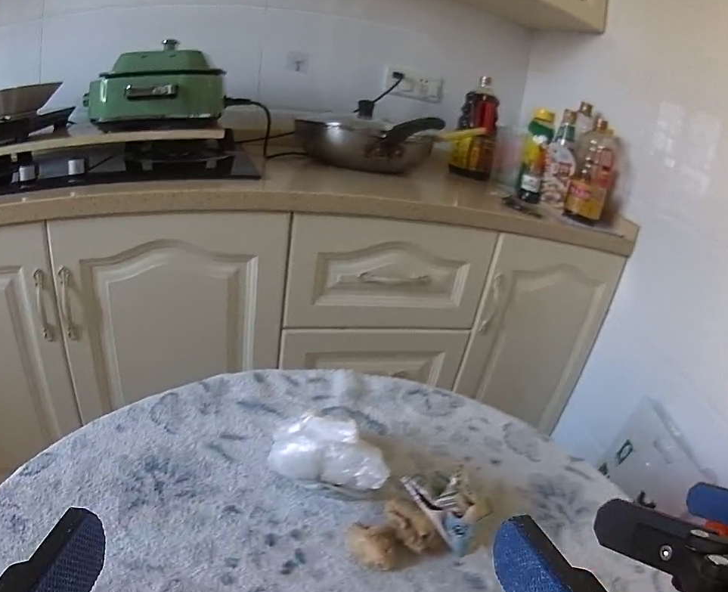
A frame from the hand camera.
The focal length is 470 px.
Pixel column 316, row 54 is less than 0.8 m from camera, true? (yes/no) No
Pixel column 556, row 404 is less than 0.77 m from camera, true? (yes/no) No
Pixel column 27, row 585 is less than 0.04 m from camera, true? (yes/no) No
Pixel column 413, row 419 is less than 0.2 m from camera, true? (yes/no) No
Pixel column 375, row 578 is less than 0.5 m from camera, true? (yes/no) Yes
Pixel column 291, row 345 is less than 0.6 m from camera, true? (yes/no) No
